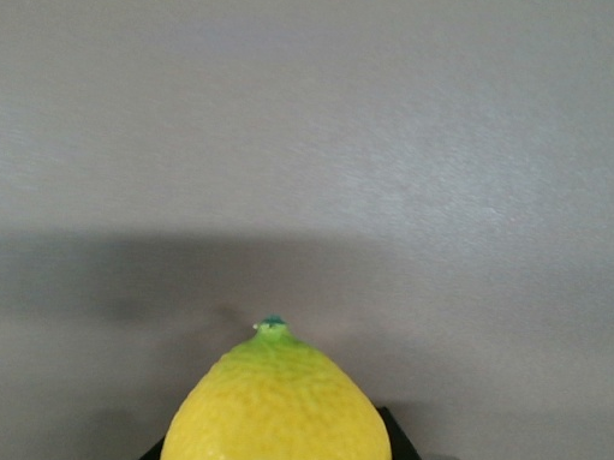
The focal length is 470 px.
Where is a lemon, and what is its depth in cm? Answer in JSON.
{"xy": [276, 450], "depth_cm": 10.4}
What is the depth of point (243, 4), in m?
0.155
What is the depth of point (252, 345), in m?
0.131
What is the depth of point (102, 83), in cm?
15.7
